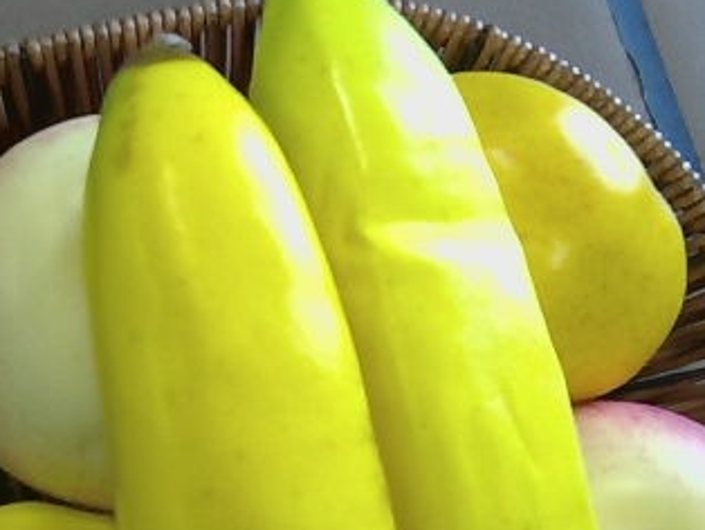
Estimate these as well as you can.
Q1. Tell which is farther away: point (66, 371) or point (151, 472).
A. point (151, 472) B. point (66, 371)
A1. B. point (66, 371)

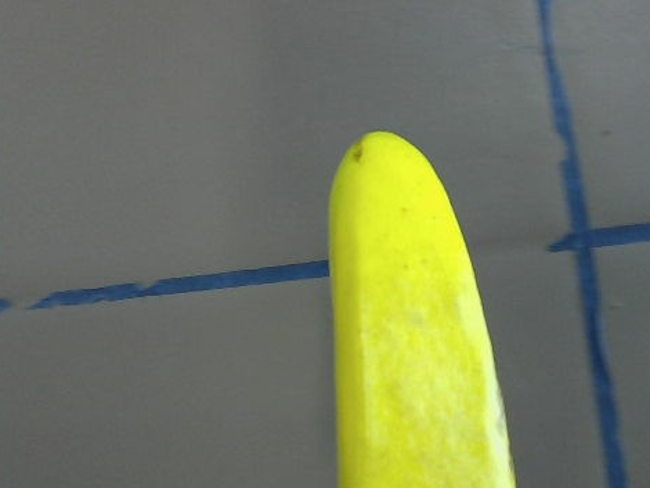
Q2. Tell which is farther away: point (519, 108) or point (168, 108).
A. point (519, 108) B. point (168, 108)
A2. B. point (168, 108)

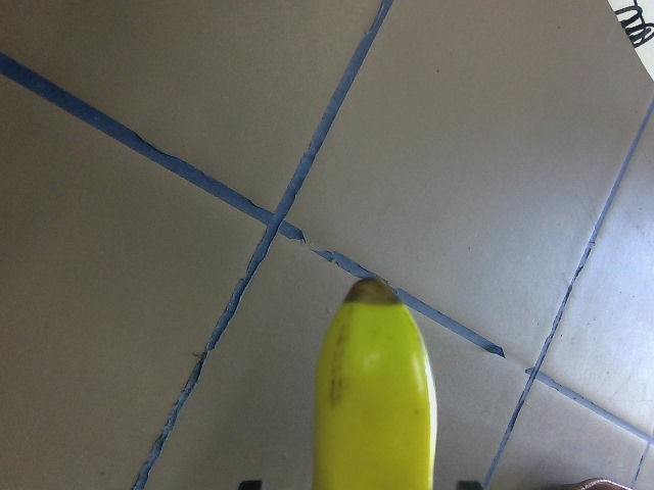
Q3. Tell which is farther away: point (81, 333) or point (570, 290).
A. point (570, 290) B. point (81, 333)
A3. A. point (570, 290)

